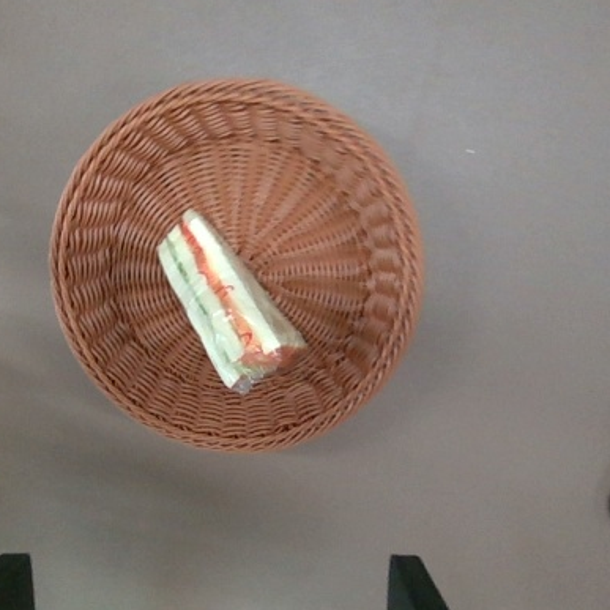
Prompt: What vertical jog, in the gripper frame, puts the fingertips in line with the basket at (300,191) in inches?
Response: 5.5 up

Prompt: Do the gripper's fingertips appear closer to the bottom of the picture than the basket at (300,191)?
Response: yes

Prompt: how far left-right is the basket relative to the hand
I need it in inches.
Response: 1.8 right

